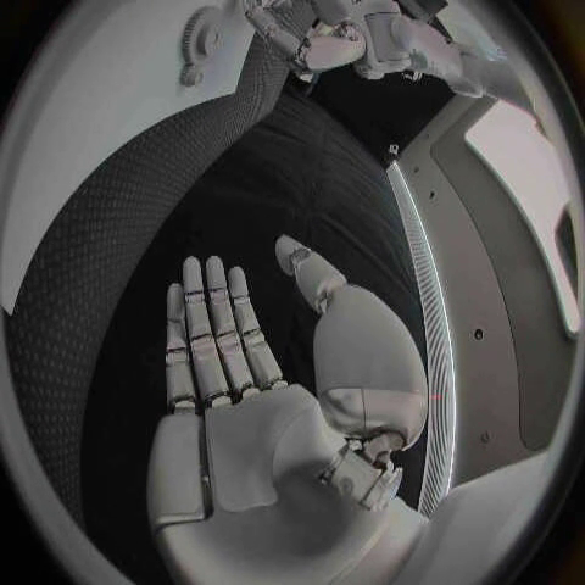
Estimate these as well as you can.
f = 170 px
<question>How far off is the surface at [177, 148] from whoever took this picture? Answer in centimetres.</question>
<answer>15.8 centimetres.</answer>
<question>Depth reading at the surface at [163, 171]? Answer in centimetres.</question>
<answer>15.5 centimetres.</answer>
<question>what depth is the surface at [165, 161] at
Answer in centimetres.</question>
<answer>14.8 centimetres.</answer>
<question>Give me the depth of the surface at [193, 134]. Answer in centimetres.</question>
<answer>17.3 centimetres.</answer>
